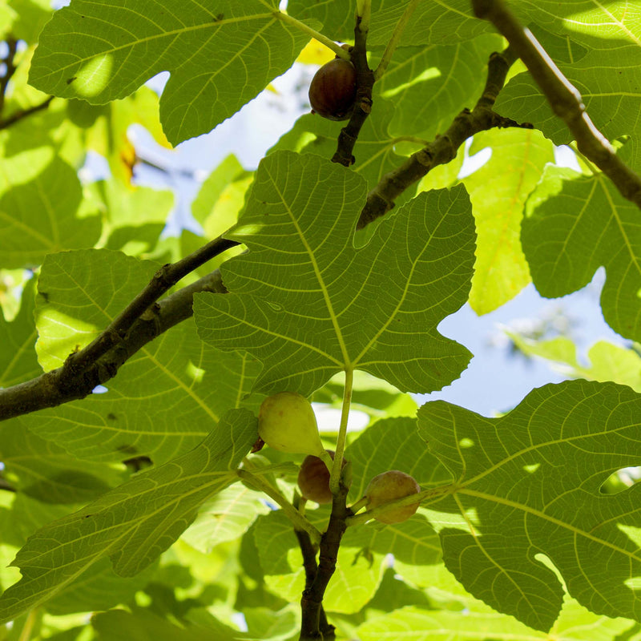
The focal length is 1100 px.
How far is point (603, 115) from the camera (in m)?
0.731
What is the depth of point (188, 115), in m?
0.802
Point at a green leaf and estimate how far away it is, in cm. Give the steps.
Pixel: (340, 282)
Opposite edges: (223, 272), (465, 292)
Apparent span = √((465 − 223)² + (292 − 272)²) = 243 px
Real span ≈ 14.9 cm
Distance = focal length × real span ÷ apparent span = 1100 × 14.9 ÷ 243 = 67.4 cm
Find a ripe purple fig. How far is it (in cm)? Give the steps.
Pixel: (333, 90)
Opposite edges: (328, 118), (340, 58)
Apparent span = √((340 − 328)² + (118 − 58)²) = 61 px
Real span ≈ 4.2 cm
Distance = focal length × real span ÷ apparent span = 1100 × 4.2 ÷ 61 = 75.7 cm
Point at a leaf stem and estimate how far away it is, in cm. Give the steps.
Pixel: (342, 432)
Opposite edges: (334, 494), (350, 368)
Apparent span = √((350 − 334)² + (494 − 368)²) = 127 px
Real span ≈ 7.9 cm
Distance = focal length × real span ÷ apparent span = 1100 × 7.9 ÷ 127 = 68.4 cm
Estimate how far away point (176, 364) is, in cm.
80.0
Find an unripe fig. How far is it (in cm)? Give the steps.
Pixel: (289, 424)
Opposite edges: (265, 399), (320, 455)
Apparent span = √((320 − 265)² + (455 − 399)²) = 78 px
Real span ≈ 4.8 cm
Distance = focal length × real span ÷ apparent span = 1100 × 4.8 ÷ 78 = 67.7 cm
